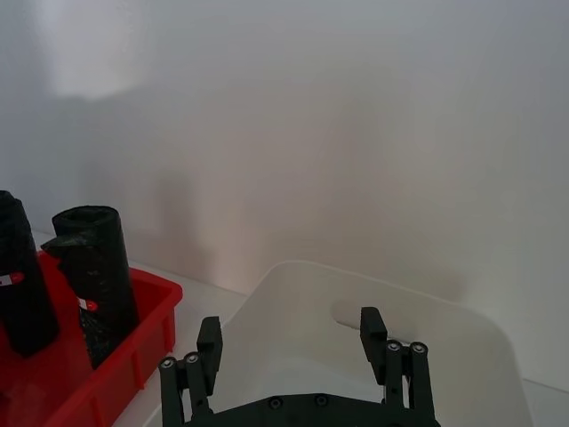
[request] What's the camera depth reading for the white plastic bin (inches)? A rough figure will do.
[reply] The estimated depth of the white plastic bin from the camera is 14 in.
